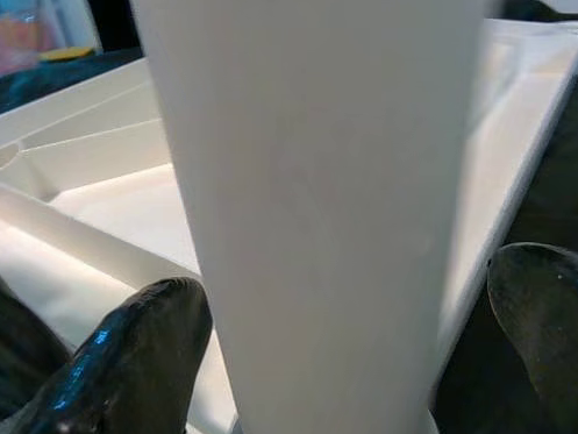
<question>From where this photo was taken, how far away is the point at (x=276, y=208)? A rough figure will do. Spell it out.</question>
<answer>six centimetres</answer>
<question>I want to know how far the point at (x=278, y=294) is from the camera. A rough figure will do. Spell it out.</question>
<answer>seven centimetres</answer>
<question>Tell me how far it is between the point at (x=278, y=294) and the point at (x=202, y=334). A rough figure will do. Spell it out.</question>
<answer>four centimetres</answer>
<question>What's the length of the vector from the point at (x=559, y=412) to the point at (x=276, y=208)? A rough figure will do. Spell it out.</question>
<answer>six centimetres</answer>
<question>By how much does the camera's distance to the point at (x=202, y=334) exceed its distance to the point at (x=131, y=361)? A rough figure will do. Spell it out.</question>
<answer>three centimetres</answer>
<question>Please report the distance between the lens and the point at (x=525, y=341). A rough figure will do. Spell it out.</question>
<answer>nine centimetres</answer>
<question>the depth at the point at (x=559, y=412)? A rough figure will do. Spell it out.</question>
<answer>eight centimetres</answer>
